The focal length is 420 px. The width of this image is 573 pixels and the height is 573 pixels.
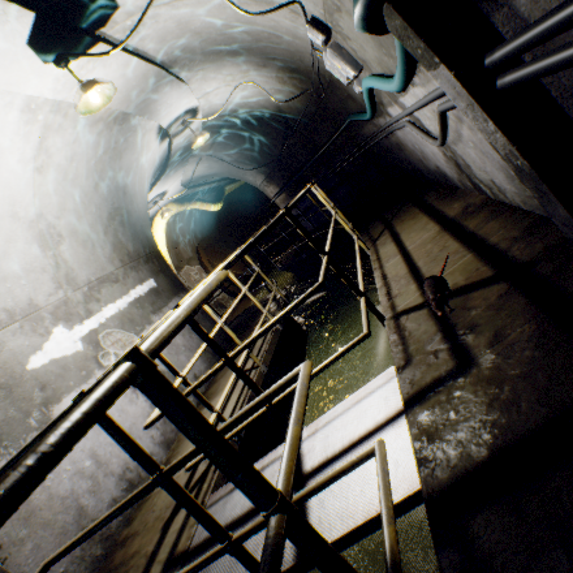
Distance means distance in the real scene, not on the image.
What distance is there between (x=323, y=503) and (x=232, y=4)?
3.87 m

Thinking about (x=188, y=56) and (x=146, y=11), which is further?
(x=188, y=56)

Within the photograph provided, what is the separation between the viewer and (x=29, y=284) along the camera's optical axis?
4.84m

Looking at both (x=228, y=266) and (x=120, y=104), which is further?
(x=120, y=104)

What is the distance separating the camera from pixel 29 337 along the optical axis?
4.59m

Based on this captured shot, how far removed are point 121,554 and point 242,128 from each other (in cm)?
861

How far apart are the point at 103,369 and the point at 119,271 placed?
5.87ft

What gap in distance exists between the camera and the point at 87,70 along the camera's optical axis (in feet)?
14.4

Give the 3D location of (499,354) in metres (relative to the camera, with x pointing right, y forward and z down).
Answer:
(1.06, 2.08, 0.33)

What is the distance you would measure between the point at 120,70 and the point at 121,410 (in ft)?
13.2

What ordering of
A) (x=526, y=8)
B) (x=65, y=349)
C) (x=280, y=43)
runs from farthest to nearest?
(x=280, y=43)
(x=65, y=349)
(x=526, y=8)

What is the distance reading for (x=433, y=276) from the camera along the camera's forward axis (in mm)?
2921

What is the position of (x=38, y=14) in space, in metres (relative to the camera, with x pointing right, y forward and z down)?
(-2.02, 3.28, -2.23)

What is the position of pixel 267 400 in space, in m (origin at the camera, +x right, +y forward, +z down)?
(-0.08, 1.77, 0.46)

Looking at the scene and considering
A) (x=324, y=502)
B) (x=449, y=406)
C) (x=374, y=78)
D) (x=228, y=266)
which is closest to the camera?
(x=449, y=406)

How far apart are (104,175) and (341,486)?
578 centimetres

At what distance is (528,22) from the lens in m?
1.29

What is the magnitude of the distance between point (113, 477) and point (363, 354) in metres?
3.29

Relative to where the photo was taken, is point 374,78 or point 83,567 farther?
point 83,567

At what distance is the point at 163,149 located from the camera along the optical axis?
8.46m

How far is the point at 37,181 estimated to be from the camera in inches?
195

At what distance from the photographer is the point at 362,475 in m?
2.19

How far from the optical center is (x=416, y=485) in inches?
73.6
